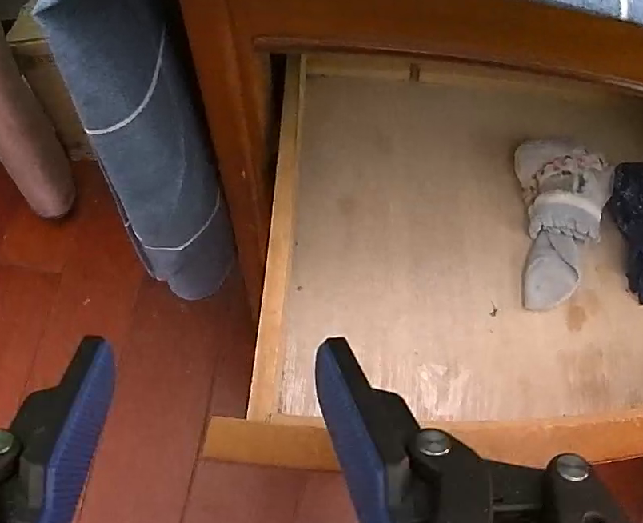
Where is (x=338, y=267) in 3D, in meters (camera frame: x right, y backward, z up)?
(0.011, -0.309, -0.004)

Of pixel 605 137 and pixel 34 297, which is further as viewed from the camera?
pixel 34 297

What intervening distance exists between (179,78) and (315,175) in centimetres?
13.6

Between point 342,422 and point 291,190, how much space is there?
0.557 feet

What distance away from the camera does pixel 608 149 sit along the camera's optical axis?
0.364m

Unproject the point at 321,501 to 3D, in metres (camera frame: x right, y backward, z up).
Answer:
(0.010, -0.472, -0.249)

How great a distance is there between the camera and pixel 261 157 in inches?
11.33

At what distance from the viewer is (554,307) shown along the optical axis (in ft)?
0.999

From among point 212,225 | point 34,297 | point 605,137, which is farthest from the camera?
point 34,297

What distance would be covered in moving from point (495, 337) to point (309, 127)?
7.75 inches

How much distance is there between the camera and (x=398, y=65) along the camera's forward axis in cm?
36.9

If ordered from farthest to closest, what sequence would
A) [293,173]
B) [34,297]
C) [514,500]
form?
[34,297]
[293,173]
[514,500]

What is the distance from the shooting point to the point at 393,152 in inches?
13.74

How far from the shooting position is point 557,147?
0.316 m

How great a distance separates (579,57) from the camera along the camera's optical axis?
0.198 meters

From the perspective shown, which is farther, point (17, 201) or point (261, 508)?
point (17, 201)

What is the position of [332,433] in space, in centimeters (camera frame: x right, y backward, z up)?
(0.4, -10.6, -3.8)

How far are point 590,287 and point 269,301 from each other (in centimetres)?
23.2

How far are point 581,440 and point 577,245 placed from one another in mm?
196

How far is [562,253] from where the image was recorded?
0.302 m

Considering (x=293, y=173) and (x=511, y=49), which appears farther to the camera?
(x=293, y=173)

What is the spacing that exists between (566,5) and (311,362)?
0.225 metres

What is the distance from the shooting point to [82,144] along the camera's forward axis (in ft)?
1.966
